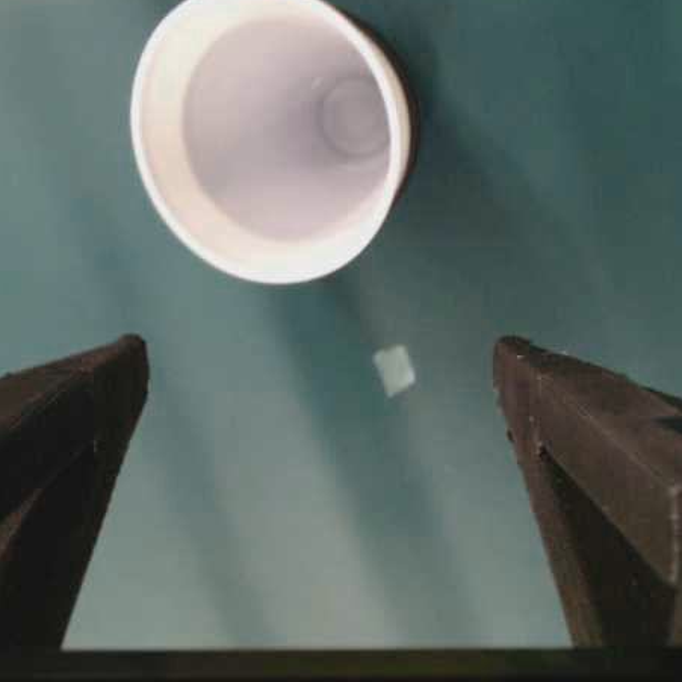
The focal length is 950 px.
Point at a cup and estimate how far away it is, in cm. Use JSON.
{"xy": [269, 108], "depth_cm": 31.3}
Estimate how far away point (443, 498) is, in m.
0.369
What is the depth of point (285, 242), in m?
0.285
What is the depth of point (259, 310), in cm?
36.0
